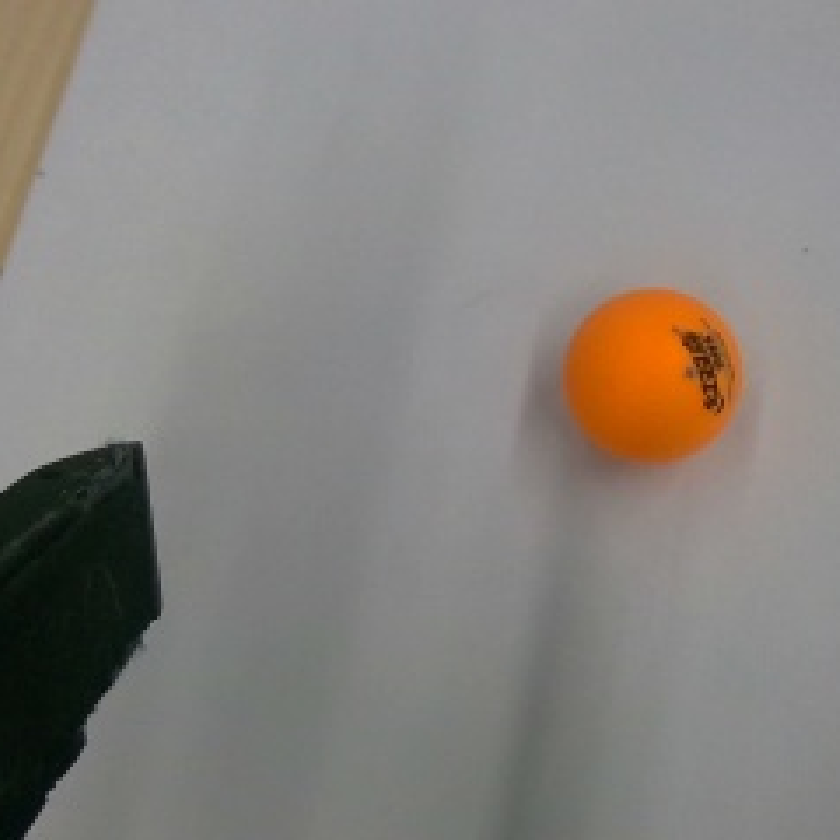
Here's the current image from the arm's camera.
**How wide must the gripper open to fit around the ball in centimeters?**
3.8 centimetres.

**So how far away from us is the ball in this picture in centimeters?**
15.9 centimetres.

